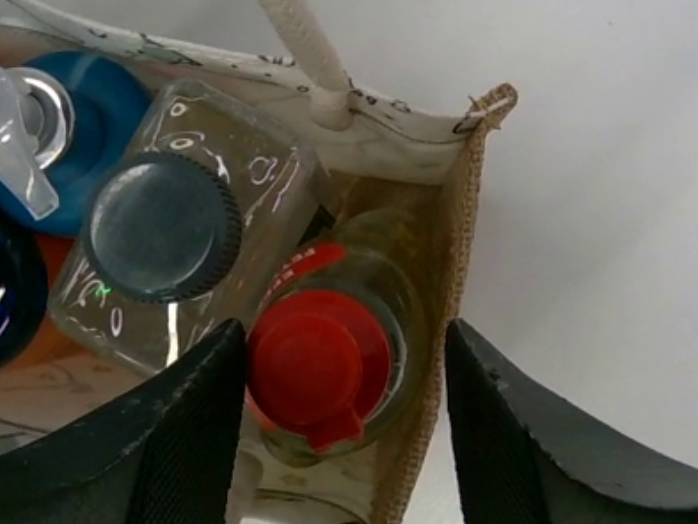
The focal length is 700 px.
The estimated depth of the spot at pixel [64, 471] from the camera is 0.074m.
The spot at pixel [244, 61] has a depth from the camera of 0.180m.
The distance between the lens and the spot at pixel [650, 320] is 0.326m.
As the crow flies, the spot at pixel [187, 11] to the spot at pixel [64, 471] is 0.311m.
